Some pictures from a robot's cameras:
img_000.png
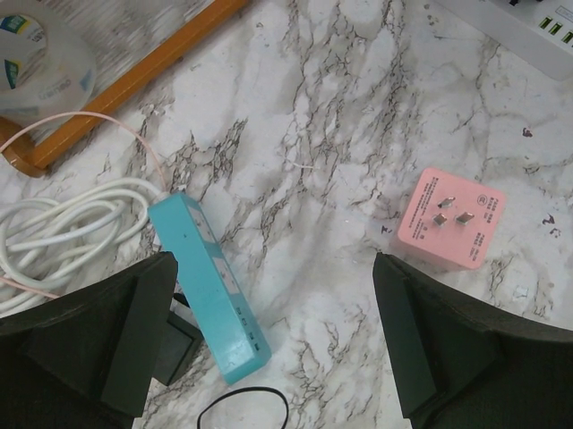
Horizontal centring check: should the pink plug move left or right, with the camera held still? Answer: left
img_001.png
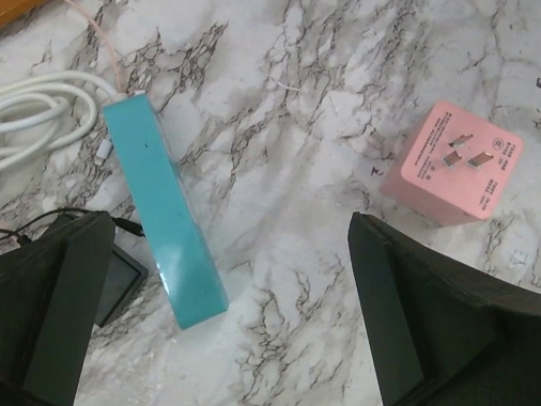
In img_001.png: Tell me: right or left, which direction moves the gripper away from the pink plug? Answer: left
